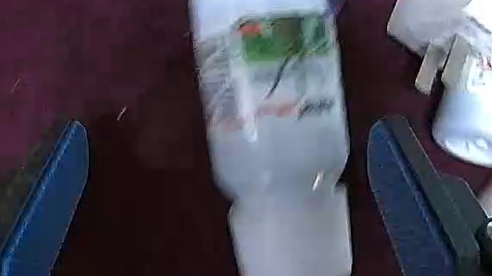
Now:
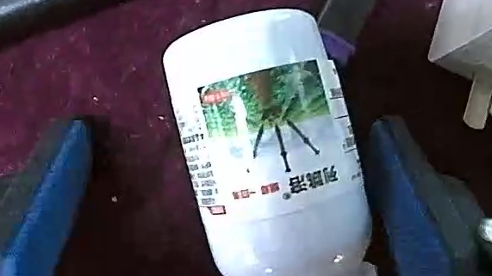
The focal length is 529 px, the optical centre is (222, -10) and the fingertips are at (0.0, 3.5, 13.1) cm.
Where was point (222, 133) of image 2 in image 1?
[249, 61]
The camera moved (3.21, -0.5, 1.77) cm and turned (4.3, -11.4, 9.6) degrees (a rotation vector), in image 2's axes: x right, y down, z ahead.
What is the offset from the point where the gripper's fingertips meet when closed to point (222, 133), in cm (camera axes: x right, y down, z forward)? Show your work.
Same point in image 1: (249, 61)
Lens distortion: small
Corrected for the turn = (249, 61) rotated by (-4.3, 11.4, -9.6) degrees = (373, 90)
Disparity in x = 373 - 222 = 151 px
Pixels from centre = 373 - 222 = 151 px
Depth = (focal length * move right - pixels from centre * move ahead) / disparity = (529 * 3.21 - 151 * 1.77) / 151 = (1698.09 - 267.27) / 151 = 1430.82 / 151 = 9.5 cm
Right of the camera = (x - centre x) * depth / focal length = (222 - 222) * 9.5 / 529 = 0.0 cm
Down from the camera = (y - centre y) * depth / focal length = (133 - (-10)) * 9.5 / 529 = 2.6 cm
Offset = (right, down, depth) - fingertips = (0.0, 2.6, 9.5) - (0.0, 3.5, 13.1) = (0.0, -0.9, -3.6) cm
Is that point where the fingertips would close? maybe
